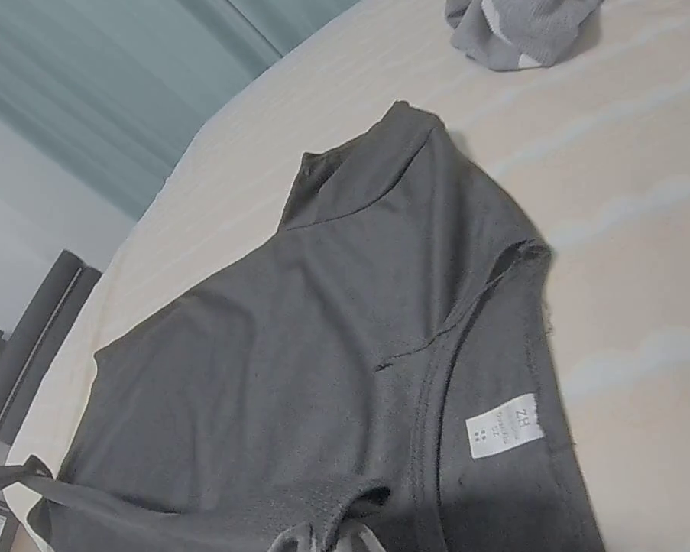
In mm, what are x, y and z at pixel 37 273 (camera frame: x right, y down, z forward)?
(-1863, -60, 2005)

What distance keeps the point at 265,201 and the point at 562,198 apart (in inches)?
13.82

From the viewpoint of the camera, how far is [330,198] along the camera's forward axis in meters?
0.34

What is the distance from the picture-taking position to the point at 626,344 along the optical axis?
142 millimetres

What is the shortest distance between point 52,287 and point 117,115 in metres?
1.08

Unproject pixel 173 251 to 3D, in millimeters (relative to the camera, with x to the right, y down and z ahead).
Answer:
(-290, -45, 636)

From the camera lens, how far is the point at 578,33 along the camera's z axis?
0.856ft

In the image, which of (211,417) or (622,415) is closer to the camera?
(622,415)

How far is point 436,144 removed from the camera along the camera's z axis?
0.880 ft

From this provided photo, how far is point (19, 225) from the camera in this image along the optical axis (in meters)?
1.94

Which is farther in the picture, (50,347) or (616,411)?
(50,347)

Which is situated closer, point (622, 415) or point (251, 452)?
point (622, 415)

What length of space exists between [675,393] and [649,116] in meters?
0.17

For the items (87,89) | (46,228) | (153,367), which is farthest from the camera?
(46,228)

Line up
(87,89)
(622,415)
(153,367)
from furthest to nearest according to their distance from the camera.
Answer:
(87,89), (153,367), (622,415)

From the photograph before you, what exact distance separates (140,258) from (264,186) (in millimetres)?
426

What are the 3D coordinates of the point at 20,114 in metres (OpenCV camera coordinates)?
(-1.842, -0.994, 1.791)

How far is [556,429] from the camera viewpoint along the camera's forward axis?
13.8cm

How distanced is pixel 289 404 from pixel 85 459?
1.122ft

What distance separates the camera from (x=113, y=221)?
93.13 inches

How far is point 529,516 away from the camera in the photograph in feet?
0.41

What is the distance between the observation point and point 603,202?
7.35 inches

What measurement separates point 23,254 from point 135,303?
208.7 cm
